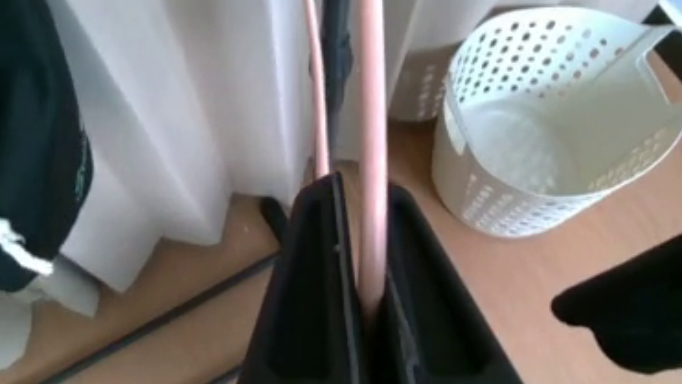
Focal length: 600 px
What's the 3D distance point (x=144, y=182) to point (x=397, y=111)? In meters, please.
I'd say 0.614 m.
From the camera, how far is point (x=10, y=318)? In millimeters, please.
It's roughly 1084 mm from the lens.
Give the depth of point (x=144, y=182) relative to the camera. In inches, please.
I'd say 37.1 in.
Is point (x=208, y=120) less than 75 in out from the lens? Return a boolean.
true
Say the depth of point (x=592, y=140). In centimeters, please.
Depth: 131.5 cm.
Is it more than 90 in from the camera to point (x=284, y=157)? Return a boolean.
false
